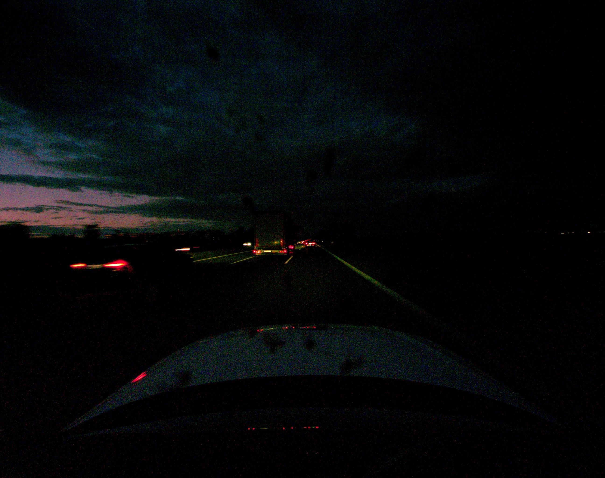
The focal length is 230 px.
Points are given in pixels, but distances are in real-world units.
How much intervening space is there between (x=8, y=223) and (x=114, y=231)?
14.1 metres

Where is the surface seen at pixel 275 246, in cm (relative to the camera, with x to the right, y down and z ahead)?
(-243, 69, 1760)

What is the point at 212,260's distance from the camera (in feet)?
58.7

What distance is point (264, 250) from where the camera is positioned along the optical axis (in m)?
17.7

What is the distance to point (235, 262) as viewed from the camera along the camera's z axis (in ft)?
51.3

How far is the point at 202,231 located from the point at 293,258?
61.7 meters

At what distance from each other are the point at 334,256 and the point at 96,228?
34.5 metres

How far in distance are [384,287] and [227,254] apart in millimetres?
21600

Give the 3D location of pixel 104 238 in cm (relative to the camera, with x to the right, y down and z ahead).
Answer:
(-3369, 18, 3767)

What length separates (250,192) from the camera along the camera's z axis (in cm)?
1726

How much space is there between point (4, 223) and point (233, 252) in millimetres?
25492

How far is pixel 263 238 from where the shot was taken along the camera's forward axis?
1762 centimetres

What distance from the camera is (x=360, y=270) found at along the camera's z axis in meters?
10.6

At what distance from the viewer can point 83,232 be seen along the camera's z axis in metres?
31.9

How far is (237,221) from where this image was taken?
17468 mm

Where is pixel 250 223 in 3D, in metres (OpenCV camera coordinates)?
(-4.33, -1.05, 17.41)

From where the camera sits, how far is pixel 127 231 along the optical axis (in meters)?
42.5
